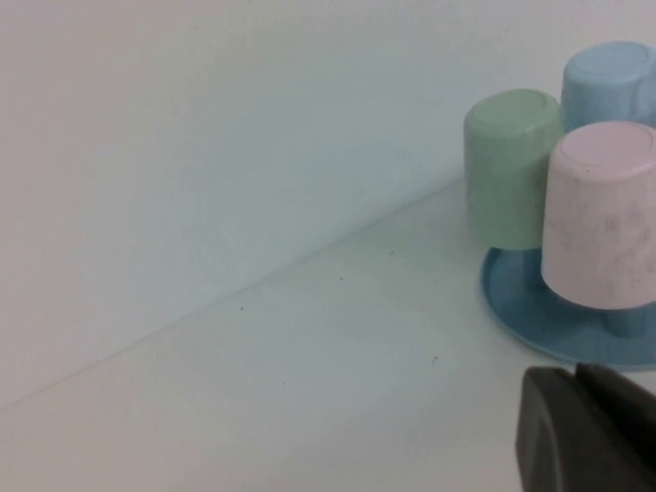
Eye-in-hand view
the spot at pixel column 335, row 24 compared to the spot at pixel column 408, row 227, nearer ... The spot at pixel column 335, row 24.
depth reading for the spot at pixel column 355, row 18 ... 486 mm.
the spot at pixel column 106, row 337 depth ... 558 mm.
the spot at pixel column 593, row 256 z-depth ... 371 mm.
